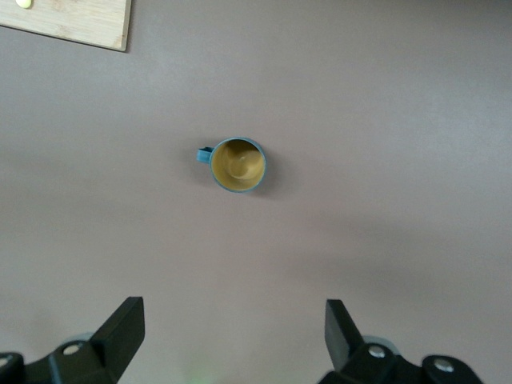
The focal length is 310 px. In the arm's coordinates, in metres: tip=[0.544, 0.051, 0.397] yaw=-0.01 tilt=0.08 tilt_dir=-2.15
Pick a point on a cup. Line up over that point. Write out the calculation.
Cup: pixel (238, 165)
Going straight down, the gripper lands at: (259, 185)
Gap right in the picture ≈ -0.037 m
Gap up in the picture ≈ 0.038 m
Picture right, in the arm's axes = (cos(yaw), sin(yaw)) = (cos(-0.01), sin(-0.01)) = (1.000, -0.010)
Picture up, in the arm's axes = (-sin(yaw), cos(yaw)) = (0.010, 1.000)
Move = gap right · picture right + gap up · picture up = -0.037 · (1.000, -0.010) + 0.038 · (0.010, 1.000) = (-0.037, 0.038) m
Goal = tip + move = (0.544, 0.051) + (-0.037, 0.038) = (0.507, 0.089) m
Distance to move = √((-0.037)² + 0.038²) = 0.053 m
Lined up to begin with (within 0.02 m)? 0.053 ≥ 0.02, so no
